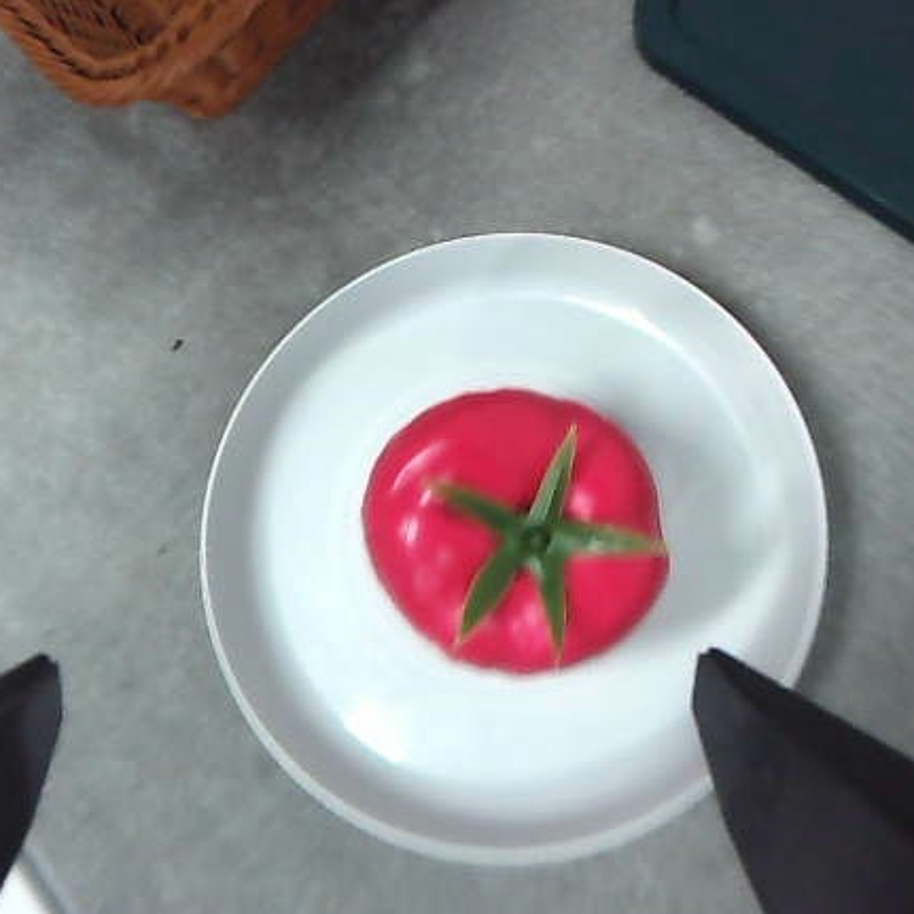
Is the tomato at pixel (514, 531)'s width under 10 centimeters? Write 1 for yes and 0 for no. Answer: 1
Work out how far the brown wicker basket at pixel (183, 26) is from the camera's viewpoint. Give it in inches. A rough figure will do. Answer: 12 inches, roughly.
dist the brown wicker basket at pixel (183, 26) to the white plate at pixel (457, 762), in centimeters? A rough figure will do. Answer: It comes to 25 centimeters.
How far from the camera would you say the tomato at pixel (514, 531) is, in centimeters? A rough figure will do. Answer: I'd estimate 24 centimeters.
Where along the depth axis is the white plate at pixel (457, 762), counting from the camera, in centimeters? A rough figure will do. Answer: Close to 28 centimeters.
